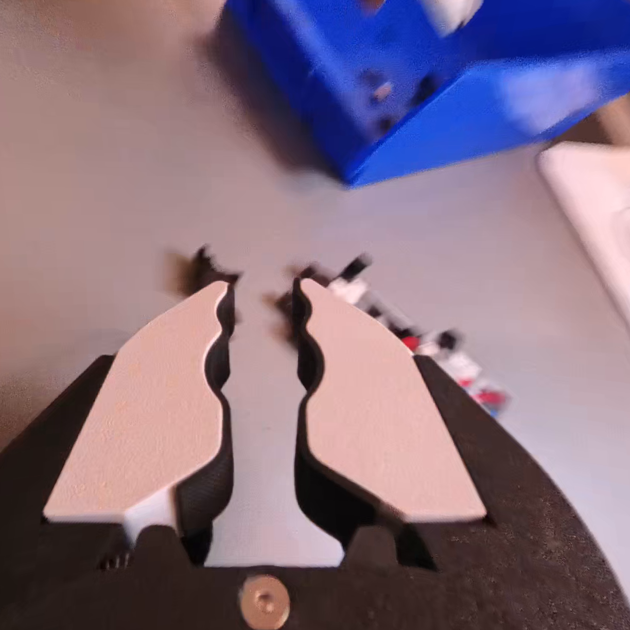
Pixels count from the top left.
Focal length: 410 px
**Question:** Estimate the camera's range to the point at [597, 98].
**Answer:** 35.2 cm

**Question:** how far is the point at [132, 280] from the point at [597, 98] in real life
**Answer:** 37.6 cm

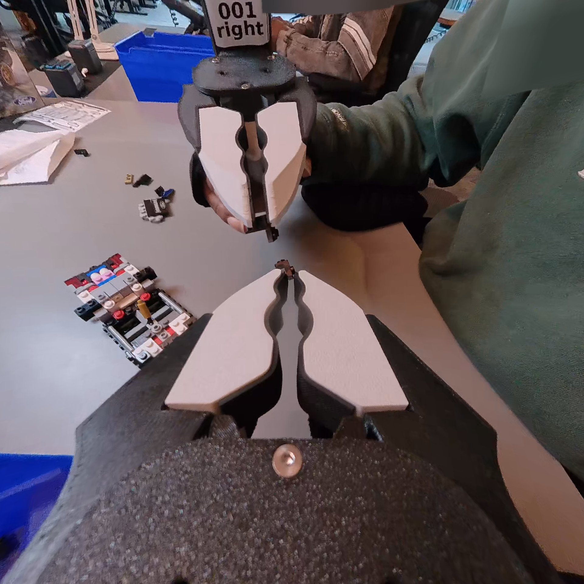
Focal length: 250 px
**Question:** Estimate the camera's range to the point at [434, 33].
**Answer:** 286.9 cm

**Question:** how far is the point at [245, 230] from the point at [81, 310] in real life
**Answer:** 14.6 cm

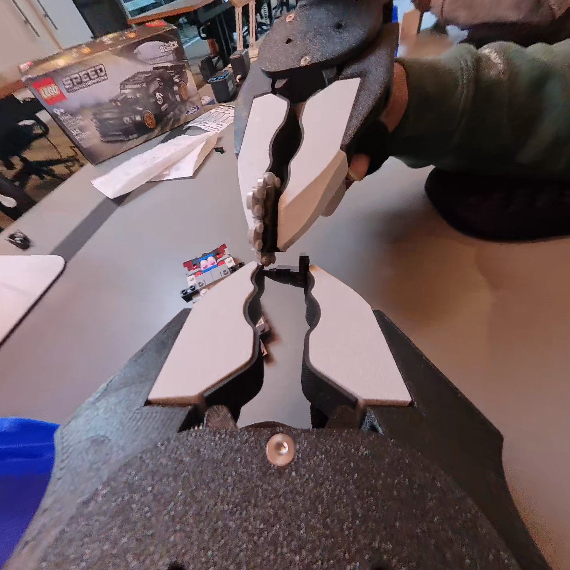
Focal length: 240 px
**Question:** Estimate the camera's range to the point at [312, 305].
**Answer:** 9.8 cm

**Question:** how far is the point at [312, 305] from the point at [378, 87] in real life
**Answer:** 10.9 cm

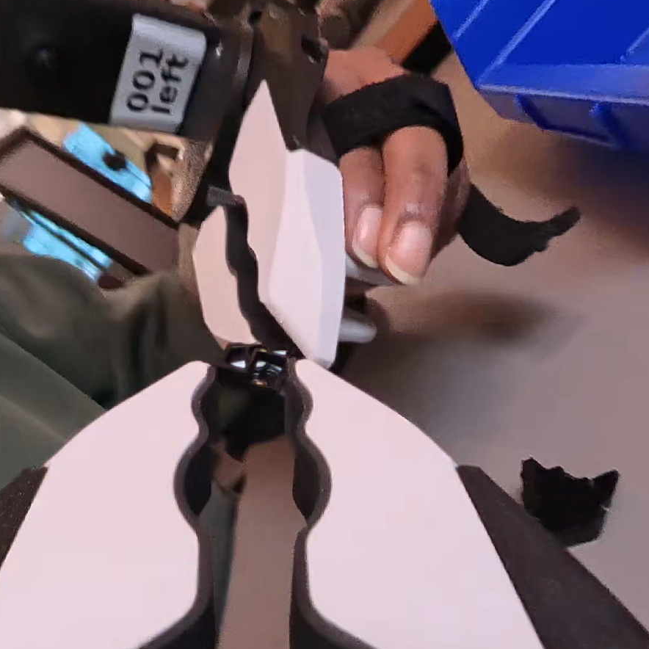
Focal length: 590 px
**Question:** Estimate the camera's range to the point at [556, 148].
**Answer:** 35.7 cm

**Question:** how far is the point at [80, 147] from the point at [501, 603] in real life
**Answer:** 555.6 cm

